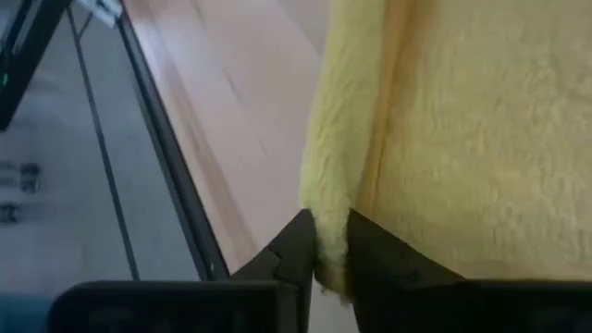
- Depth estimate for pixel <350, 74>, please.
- 102 mm
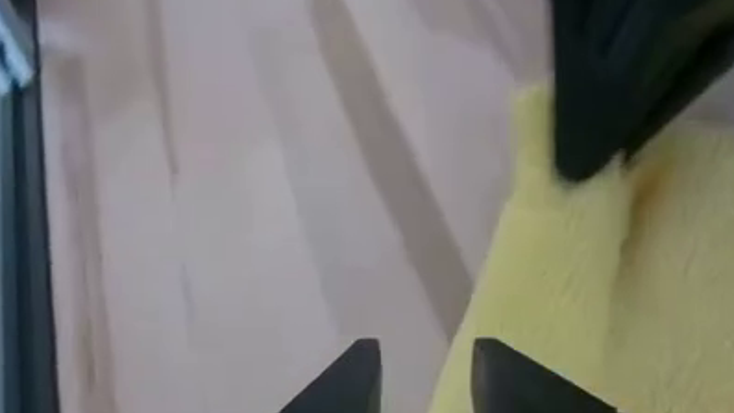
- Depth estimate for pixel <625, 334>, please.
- 160 mm
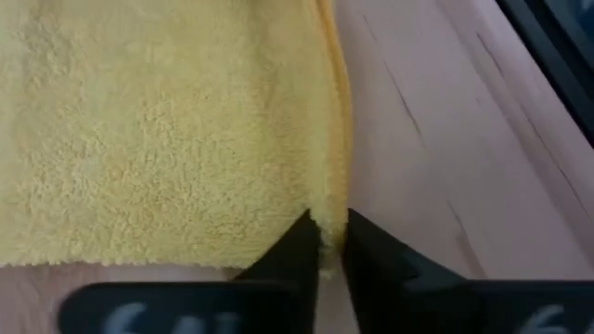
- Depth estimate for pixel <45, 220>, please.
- 116 mm
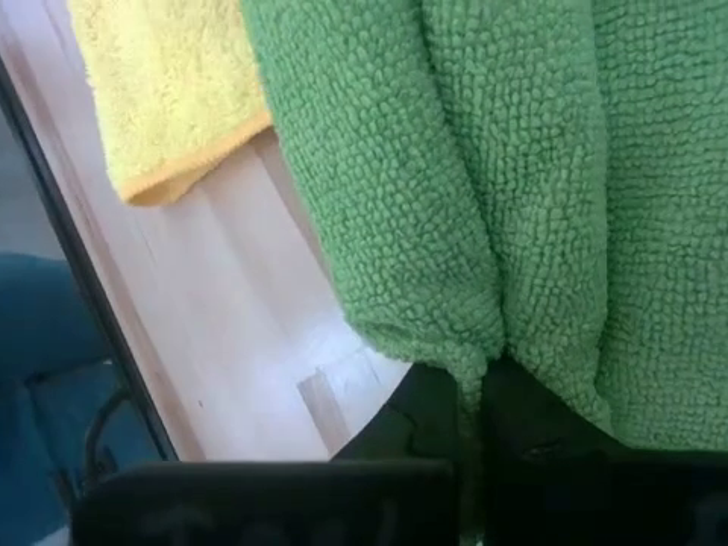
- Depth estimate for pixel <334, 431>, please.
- 159 mm
